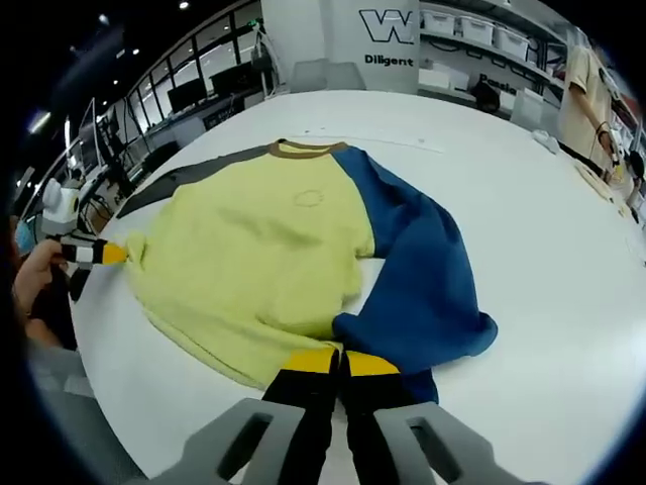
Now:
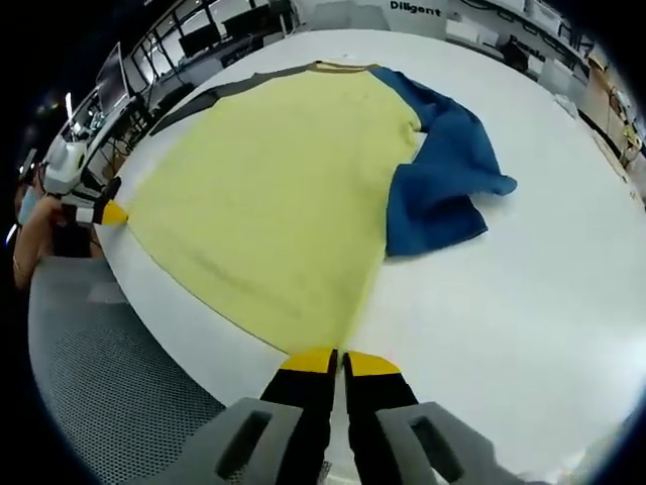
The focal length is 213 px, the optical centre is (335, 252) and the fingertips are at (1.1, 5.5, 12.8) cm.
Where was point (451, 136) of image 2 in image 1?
[418, 262]
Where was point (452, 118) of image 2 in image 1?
[423, 232]
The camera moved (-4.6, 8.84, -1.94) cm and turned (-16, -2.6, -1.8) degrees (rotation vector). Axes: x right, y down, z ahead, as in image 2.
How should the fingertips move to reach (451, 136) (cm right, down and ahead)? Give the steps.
Match in image 1: (418, 262)
Lens distortion: too large to triangulate
Estimated depth: about 16.6 cm
Right of the camera: about 11.6 cm
Down from the camera: about -11.6 cm
Offset = (right, down, depth) - fingertips = (11.6, -11.6, 16.6) - (1.1, 5.5, 12.8) = (10.5, -17.1, 3.8) cm
Between the fingers? no
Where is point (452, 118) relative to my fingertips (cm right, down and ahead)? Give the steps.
Match in image 1: (423, 232)
Lens distortion: too large to triangulate
Estimated depth: about 16.9 cm
Right of the camera: about 12.6 cm
Down from the camera: about -14.4 cm
Offset = (right, down, depth) - fingertips = (12.6, -14.4, 16.9) - (1.1, 5.5, 12.8) = (11.5, -19.9, 4.1) cm
Between the fingers? no
